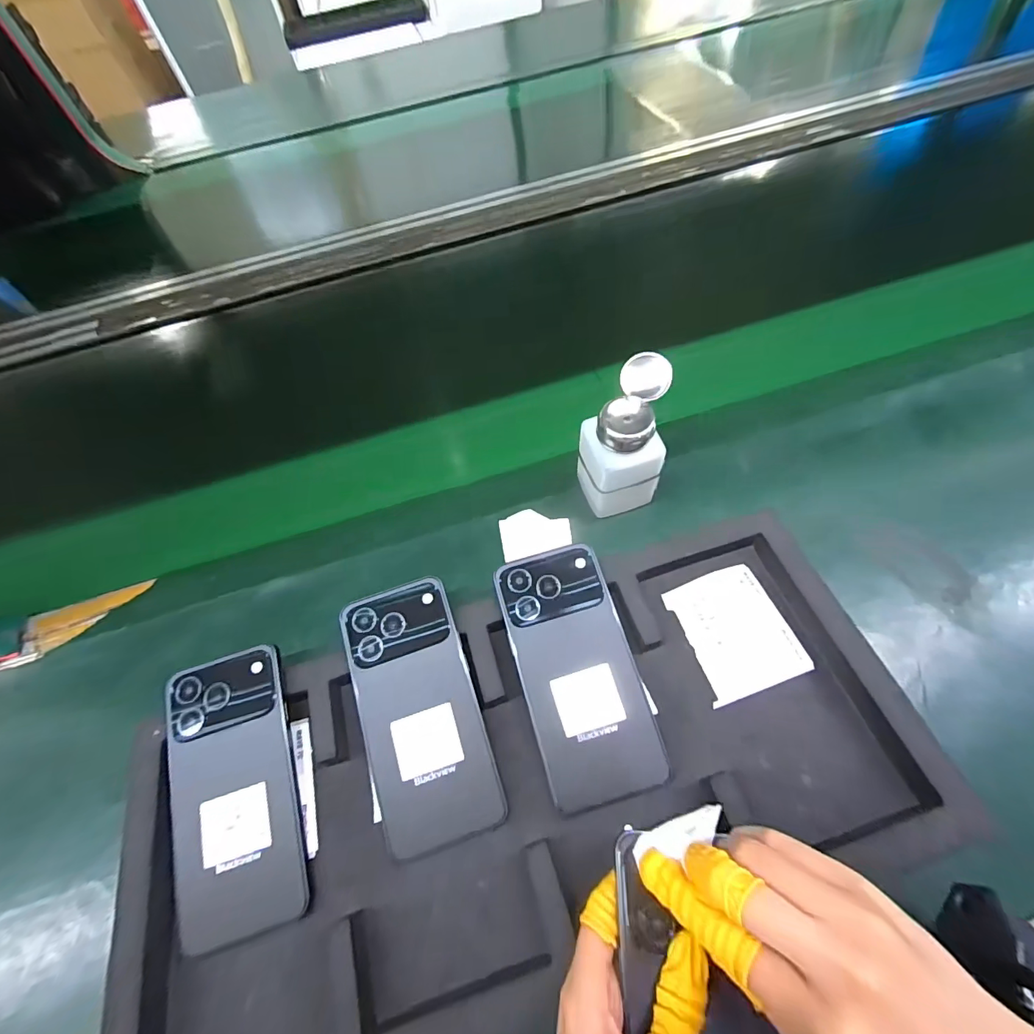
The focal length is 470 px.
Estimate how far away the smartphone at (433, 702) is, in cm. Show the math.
Edge pixels: (381, 593), (452, 843)
Actual size across the view: about 17.2 cm
Size in pixels = sqrt((452 - 381)^2 + (843 - 593)^2) = 260 px
Distance from the camera = focal length * actual size / size in pixels = 470 * 17.2 / 260 = 31.1 cm
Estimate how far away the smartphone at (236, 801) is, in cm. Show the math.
Edge pixels: (224, 657), (242, 940)
Actual size across the view: about 17.9 cm
Size in pixels = sqrt((242 - 224)^2 + (940 - 657)^2) = 284 px
Distance from the camera = focal length * actual size / size in pixels = 470 * 17.9 / 284 = 29.6 cm
